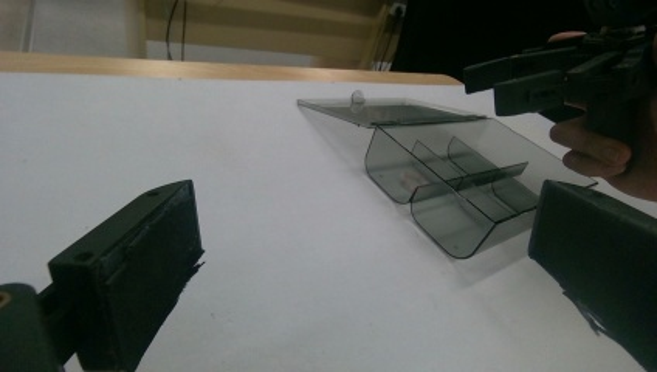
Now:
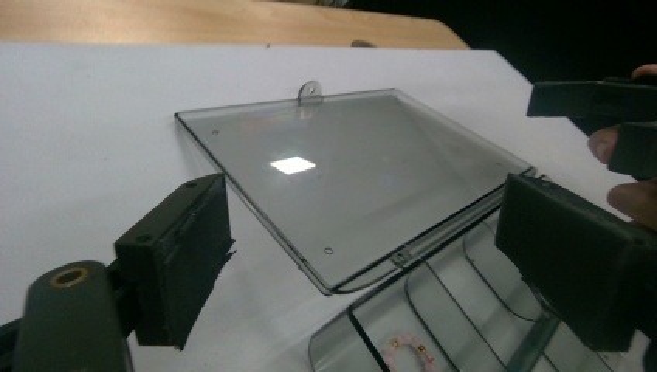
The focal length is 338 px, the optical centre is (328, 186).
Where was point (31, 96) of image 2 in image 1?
[244, 93]
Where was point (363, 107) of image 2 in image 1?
[388, 104]
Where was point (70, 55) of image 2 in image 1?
[251, 82]
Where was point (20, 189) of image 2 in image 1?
[251, 115]
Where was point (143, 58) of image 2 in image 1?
[278, 83]
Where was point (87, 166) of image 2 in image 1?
[269, 111]
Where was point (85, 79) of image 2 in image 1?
[259, 89]
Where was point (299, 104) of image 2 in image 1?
[352, 101]
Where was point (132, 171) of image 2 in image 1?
[285, 114]
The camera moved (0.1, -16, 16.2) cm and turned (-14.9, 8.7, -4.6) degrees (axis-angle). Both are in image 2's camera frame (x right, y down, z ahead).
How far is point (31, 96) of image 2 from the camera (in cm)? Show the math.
Match in image 1: (244, 93)
Lens distortion: small
Corrected for the turn = (244, 93) rotated by (14.9, -8.7, 4.6) degrees = (186, -30)
Parallax in x = 186 - 31 = 155 px
Pixels from centre = 186 - 328 = -142 px
Depth = (focal length * move right - pixels from centre * move ahead) / parallax = (338 * 0.1 - (-142) * 16.2) / 155 = (33.8 - (-2300.4)) / 155 = 2334.2 / 155 = 15.1 cm
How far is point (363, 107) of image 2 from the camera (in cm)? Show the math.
Match in image 1: (388, 104)
Lens distortion: small
Corrected for the turn = (388, 104) rotated by (14.9, -8.7, 4.6) degrees = (350, 8)
Parallax in y = 8 - 107 = -99 px
Pixels from centre = 8 - 186 = -178 px
Depth = (focal length * move down - pixels from centre * move ahead) / parallax = (338 * (-16) - (-178) * 16.2) / (-99) = (-5408 - (-2883.6)) / (-99) = -2524.4 / (-99) = 25.5 cm
